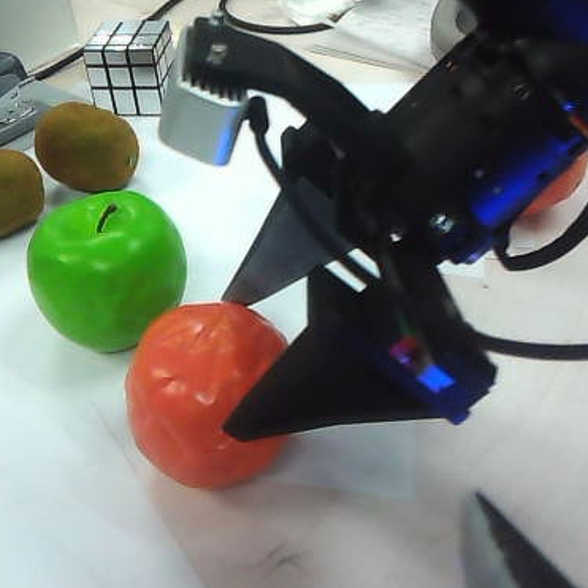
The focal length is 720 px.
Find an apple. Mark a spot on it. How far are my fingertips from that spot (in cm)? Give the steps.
Where the fingertips would meet: pixel (181, 502), depth ≈ 9.5 cm
Apple: pixel (105, 259), depth ≈ 34.2 cm
Ahead = object depth − fingertip depth = 34.2 − 9.5 = 24.7 cm
Right of the fingertips ≈ -6.0 cm
Down from the fingertips ≈ -1.6 cm
Straight-line distance = √(ahead² + right² + down²) = √(24.7² + (-6.0)² + (-1.6)²) = 25.5 cm
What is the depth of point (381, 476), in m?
0.312
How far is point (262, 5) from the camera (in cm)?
75.8
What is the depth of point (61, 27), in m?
0.679
